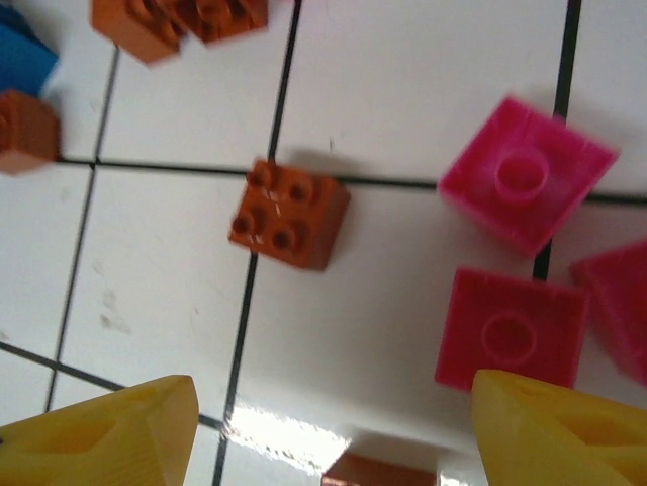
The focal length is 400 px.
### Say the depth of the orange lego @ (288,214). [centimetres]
Approximately 13.2 cm.

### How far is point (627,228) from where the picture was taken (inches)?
Maybe 4.4 in.

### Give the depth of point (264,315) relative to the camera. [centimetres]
Estimated at 15.3 cm.

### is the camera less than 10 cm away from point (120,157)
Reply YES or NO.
NO

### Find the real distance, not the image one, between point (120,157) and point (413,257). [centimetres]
Roughly 14.7 cm in a straight line.

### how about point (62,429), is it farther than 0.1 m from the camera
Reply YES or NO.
NO

